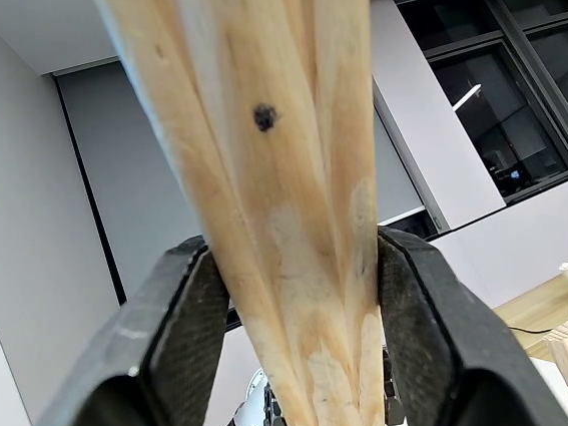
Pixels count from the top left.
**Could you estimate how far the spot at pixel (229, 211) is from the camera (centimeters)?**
7.1 centimeters.

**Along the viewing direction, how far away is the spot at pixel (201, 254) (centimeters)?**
7.6 centimeters.

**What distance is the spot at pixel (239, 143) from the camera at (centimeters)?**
6.5 centimeters.

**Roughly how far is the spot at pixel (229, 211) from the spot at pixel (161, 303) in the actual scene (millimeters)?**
24 millimeters.

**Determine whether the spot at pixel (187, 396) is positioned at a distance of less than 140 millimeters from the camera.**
Yes.

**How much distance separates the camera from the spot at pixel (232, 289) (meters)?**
0.080 meters.

